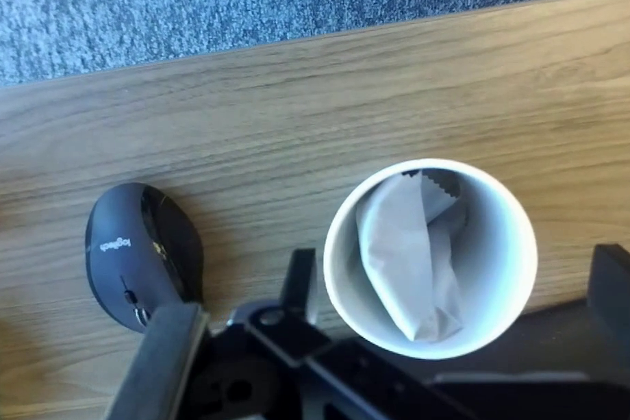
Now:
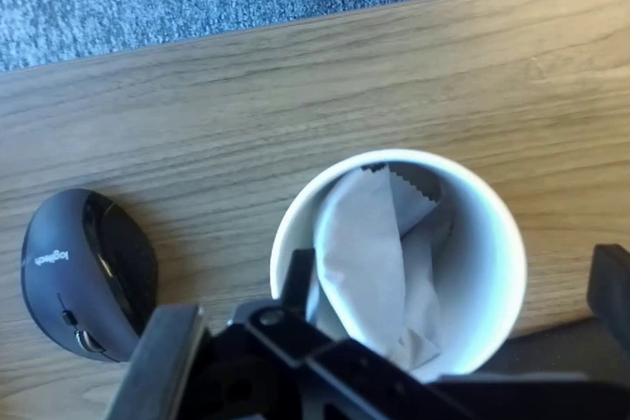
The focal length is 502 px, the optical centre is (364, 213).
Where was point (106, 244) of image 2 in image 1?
[162, 233]
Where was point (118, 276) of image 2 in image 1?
[173, 260]
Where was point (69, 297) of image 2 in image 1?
[131, 278]
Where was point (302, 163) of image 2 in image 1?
[334, 160]
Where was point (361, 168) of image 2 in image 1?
[402, 174]
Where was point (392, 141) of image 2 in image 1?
[414, 142]
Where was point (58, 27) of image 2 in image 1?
[68, 12]
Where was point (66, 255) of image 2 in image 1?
[128, 242]
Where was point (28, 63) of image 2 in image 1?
[39, 48]
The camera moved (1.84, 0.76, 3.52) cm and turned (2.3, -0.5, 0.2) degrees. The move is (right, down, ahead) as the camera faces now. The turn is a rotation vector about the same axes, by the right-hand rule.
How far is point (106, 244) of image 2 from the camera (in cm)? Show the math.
In image 1: (162, 233)
Lens distortion: small
With the camera's turn undone = (162, 233) rotated by (-2.3, 0.5, -0.2) degrees = (167, 254)
Disparity in x = 167 - 106 = 61 px
Pixels from centre = 167 - 364 = -197 px
Depth = (focal length * move right - pixels from centre * move ahead) / disparity = (502 * 1.84 - (-197) * 3.52) / 61 = (923.68 - (-693.44)) / 61 = 1617.12 / 61 = 26.5 cm
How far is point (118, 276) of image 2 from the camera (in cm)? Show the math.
In image 1: (173, 260)
Lens distortion: small
With the camera's turn undone = (173, 260) rotated by (-2.3, 0.5, -0.2) degrees = (177, 281)
Disparity in x = 177 - 118 = 59 px
Pixels from centre = 177 - 364 = -187 px
Depth = (focal length * move right - pixels from centre * move ahead) / disparity = (502 * 1.84 - (-187) * 3.52) / 59 = (923.68 - (-658.24)) / 59 = 1581.92 / 59 = 26.8 cm
